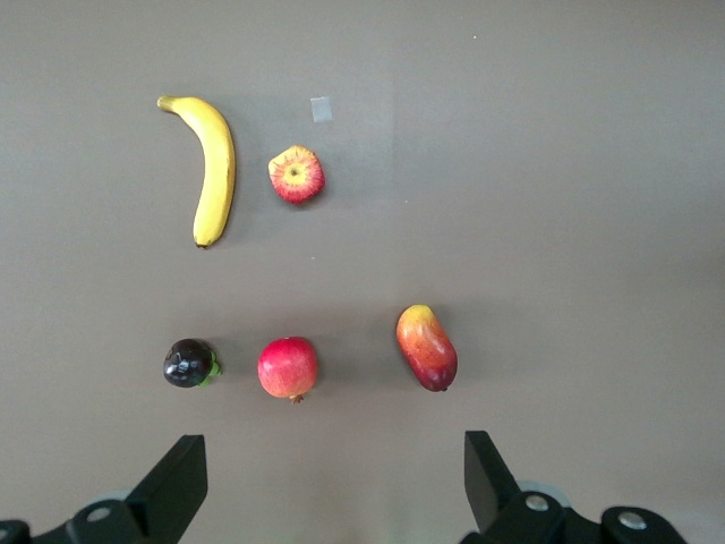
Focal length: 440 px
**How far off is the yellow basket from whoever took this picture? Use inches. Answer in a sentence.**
I can't answer that: there isn't a yellow basket in the photo.

**Find an apple and give the pixel.**
(297,175)

**What's the distance between the surface at (169,207) and the surface at (451,329)? Use inches. Answer in a sentence.**
My estimate is 16.3 inches.

